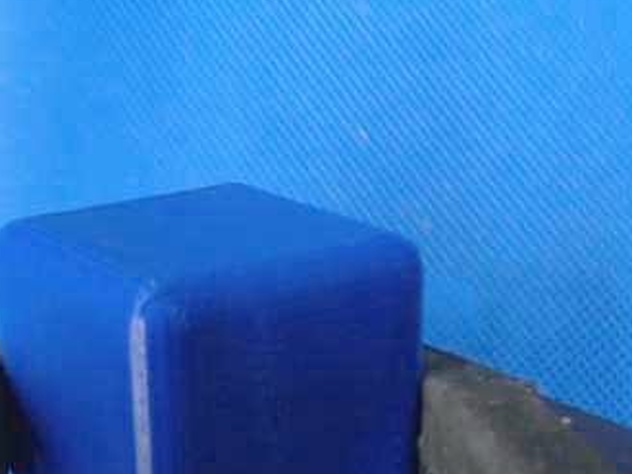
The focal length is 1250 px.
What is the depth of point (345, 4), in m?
0.220
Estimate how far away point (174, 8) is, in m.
0.224
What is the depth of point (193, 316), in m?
0.112
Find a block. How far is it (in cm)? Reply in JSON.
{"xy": [209, 392], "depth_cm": 11.6}
